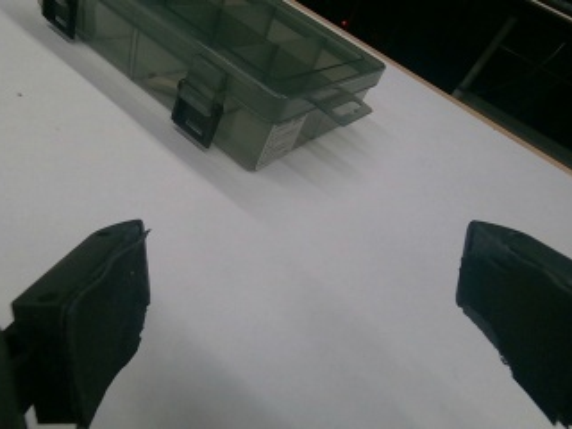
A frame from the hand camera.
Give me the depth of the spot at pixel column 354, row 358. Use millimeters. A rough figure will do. From the viewpoint of this photo, the spot at pixel column 354, row 358 is 146 millimeters away.
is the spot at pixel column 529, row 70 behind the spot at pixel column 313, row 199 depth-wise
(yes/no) Yes
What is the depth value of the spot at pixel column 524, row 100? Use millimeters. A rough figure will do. The photo places the spot at pixel column 524, row 100 at a depth of 1674 millimeters.
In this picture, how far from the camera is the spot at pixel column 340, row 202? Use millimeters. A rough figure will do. As far as I can tell, the spot at pixel column 340, row 202 is 215 millimeters from the camera.
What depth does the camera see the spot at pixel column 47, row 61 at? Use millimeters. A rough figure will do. In this image, the depth of the spot at pixel column 47, row 61 is roughly 210 millimeters.
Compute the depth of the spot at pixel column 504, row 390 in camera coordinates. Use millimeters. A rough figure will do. Measured from the camera, the spot at pixel column 504, row 390 is 163 millimeters away.
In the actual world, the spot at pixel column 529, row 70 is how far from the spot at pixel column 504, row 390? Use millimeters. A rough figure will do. A straight line from the spot at pixel column 529, row 70 to the spot at pixel column 504, row 390 would be 1825 millimeters long.
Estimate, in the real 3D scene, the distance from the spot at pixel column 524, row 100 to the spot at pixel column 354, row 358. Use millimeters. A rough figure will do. The actual distance between the spot at pixel column 524, row 100 and the spot at pixel column 354, row 358 is close to 1891 millimeters.
